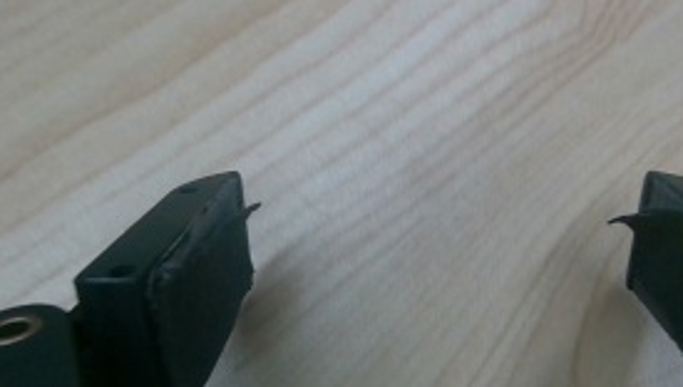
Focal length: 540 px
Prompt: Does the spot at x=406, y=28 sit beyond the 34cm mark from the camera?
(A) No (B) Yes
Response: (A)

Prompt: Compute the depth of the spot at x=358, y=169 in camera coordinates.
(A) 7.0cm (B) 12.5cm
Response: (B)

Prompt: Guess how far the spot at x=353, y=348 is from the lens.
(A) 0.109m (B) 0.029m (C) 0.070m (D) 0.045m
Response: (A)

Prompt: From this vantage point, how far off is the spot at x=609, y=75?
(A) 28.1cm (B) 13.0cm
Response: (B)

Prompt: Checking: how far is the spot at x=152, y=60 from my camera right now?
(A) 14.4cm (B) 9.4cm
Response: (A)

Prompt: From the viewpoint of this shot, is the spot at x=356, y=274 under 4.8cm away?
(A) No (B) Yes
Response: (A)

